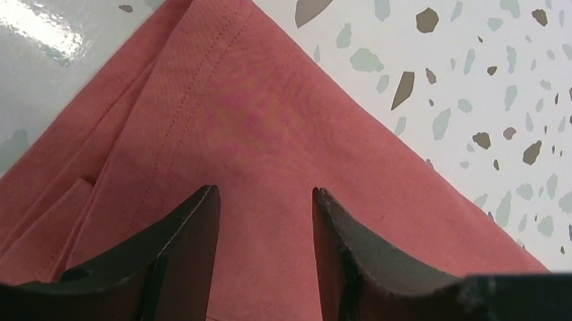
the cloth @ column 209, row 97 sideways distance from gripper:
Left: 24 mm.
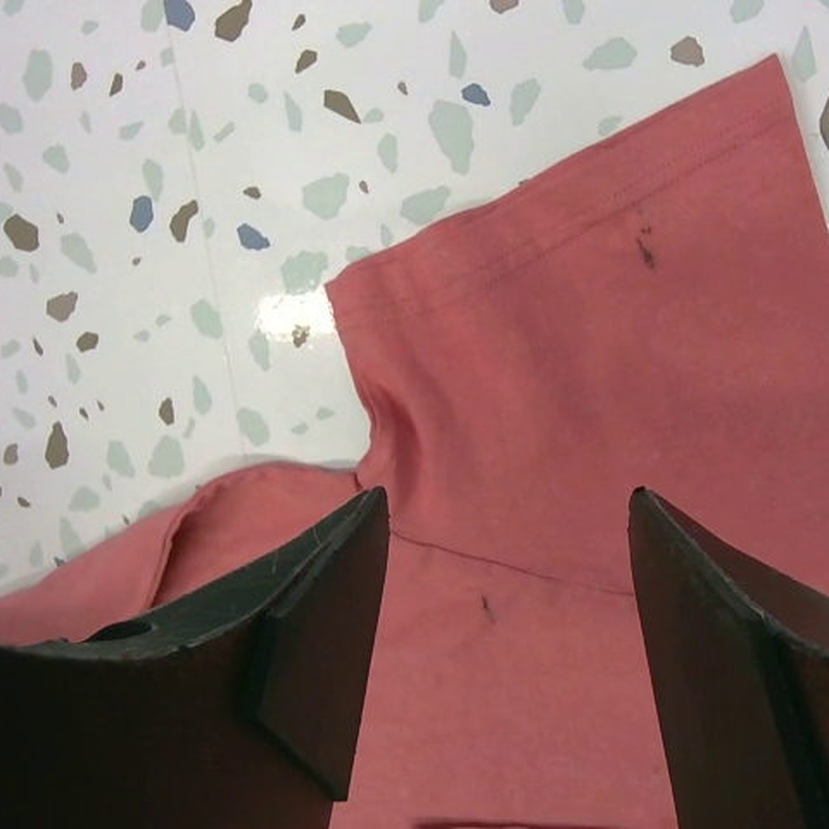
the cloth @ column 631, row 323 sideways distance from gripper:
Right: 43 mm.
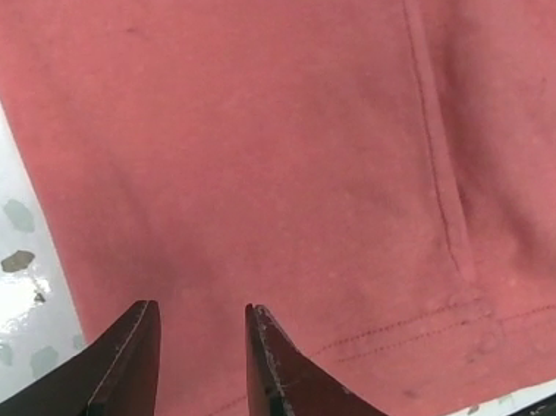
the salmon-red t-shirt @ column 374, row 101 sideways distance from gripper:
Right: 56 mm.
